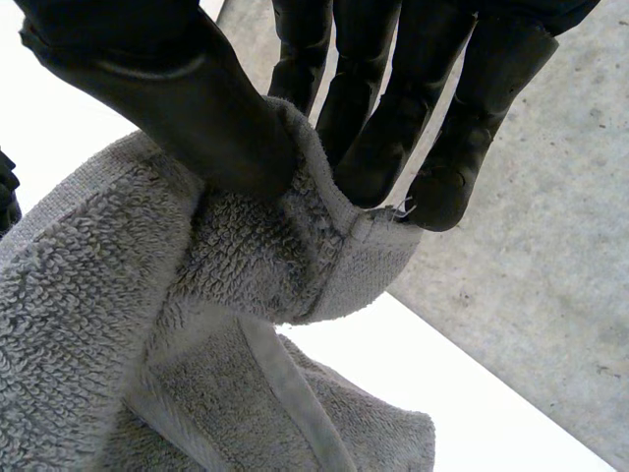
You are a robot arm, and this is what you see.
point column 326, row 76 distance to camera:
76 cm
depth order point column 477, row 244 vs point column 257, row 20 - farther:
point column 257, row 20
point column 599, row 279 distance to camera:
54 cm
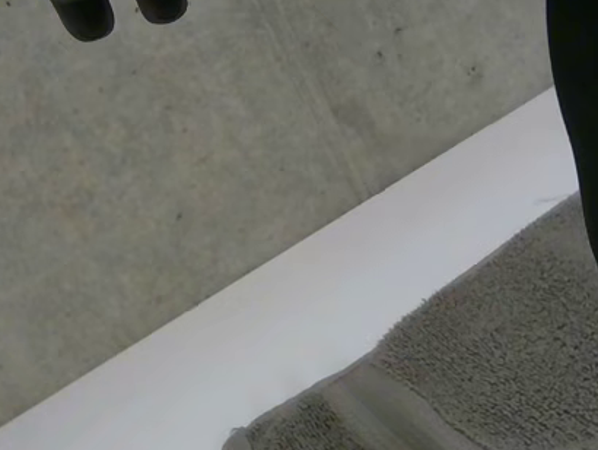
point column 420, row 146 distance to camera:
73 cm
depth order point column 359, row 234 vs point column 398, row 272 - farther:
point column 359, row 234
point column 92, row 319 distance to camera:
65 cm
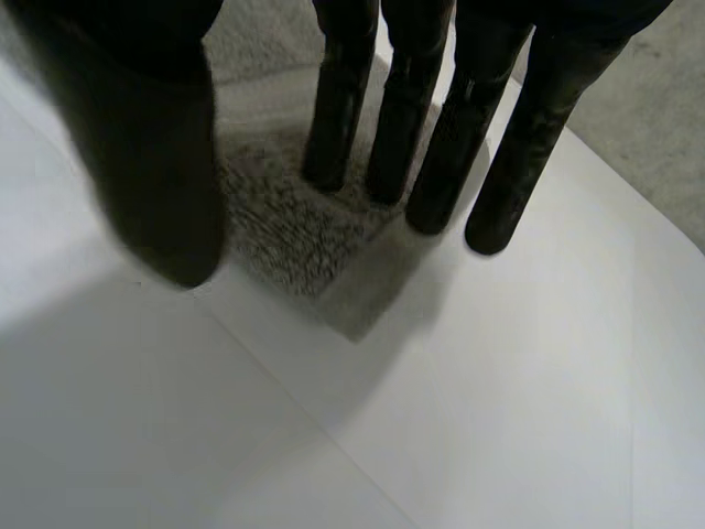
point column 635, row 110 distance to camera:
49 cm
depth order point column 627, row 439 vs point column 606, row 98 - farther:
point column 606, row 98
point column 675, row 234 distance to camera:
49 cm
